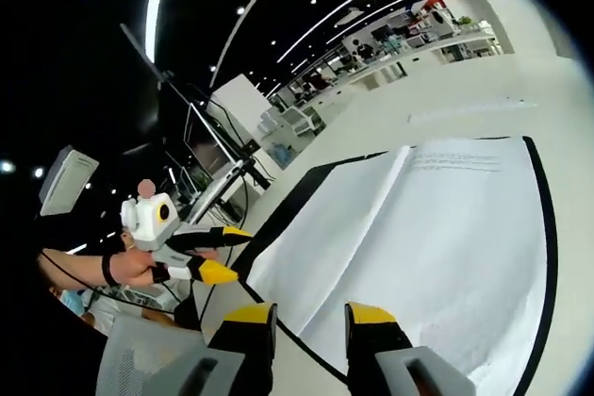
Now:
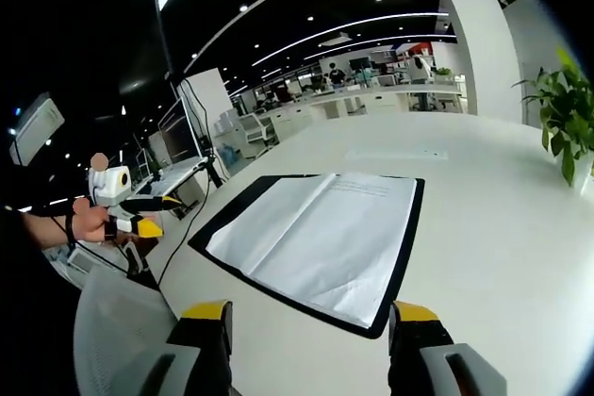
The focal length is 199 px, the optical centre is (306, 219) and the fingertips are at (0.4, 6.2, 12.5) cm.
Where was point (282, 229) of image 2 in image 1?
[352, 242]
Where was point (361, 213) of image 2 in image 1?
[472, 201]
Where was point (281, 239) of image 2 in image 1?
[354, 258]
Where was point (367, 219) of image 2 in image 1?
[484, 209]
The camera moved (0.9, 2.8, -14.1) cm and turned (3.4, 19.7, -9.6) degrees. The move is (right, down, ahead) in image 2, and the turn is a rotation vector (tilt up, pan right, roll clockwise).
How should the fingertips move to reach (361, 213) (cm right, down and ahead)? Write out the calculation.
Match in image 1: (472, 201)
Lens distortion: too large to triangulate
Estimated depth ≈ 31.9 cm
Right of the camera ≈ 9.0 cm
Down from the camera ≈ -0.9 cm
Offset = (right, down, depth) - fingertips = (9.0, -0.9, 31.9) - (0.4, 6.2, 12.5) = (8.6, -7.1, 19.4) cm
Between the fingers? no
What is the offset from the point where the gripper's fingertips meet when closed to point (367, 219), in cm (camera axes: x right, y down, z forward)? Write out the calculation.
Match in image 1: (484, 209)
Lens distortion: too large to triangulate
Estimated depth ≈ 30.4 cm
Right of the camera ≈ 9.5 cm
Down from the camera ≈ 0.0 cm
Offset = (right, down, depth) - fingertips = (9.5, 0.0, 30.4) - (0.4, 6.2, 12.5) = (9.1, -6.2, 17.9) cm
Between the fingers? no
